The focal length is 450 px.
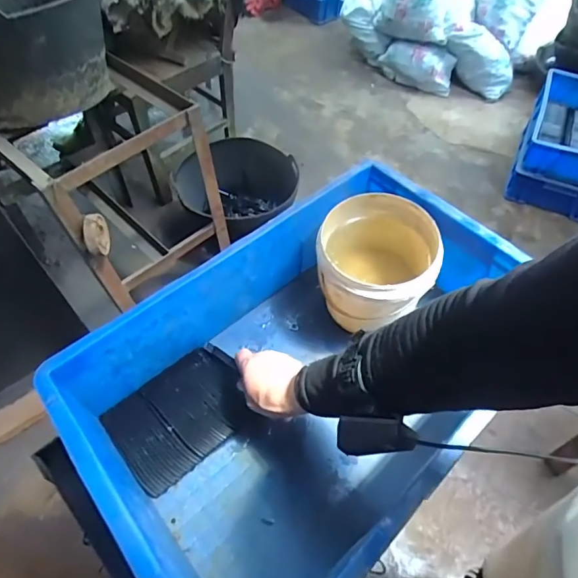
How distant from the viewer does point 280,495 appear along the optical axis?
1.798 feet

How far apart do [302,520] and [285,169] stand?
131.6cm

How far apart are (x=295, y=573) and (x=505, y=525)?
2.742 ft

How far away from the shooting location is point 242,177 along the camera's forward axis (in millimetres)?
1774

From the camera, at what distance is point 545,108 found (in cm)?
176.6

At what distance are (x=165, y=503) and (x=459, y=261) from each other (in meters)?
0.478

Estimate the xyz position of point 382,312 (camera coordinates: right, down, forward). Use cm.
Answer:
(12.1, 2.9, 57.2)

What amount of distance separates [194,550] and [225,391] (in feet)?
0.565

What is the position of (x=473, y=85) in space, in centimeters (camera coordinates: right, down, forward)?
(96.4, -106.2, 220.2)

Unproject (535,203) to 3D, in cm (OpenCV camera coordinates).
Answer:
(98.9, -34.1, 171.2)

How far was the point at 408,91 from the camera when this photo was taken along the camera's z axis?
2.235 metres

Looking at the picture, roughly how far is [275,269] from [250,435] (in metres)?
0.224

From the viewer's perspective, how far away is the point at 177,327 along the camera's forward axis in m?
0.566

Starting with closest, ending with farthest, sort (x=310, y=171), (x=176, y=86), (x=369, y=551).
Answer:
(x=369, y=551)
(x=176, y=86)
(x=310, y=171)

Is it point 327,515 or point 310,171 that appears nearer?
point 327,515

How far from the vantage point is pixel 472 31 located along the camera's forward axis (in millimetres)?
2125

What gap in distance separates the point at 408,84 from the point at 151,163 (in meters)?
1.440

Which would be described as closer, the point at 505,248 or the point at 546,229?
the point at 505,248

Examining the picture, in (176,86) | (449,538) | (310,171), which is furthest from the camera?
(310,171)

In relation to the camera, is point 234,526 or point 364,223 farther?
point 364,223

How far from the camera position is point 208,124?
6.622 ft

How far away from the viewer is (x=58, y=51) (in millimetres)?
869

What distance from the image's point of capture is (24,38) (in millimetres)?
817
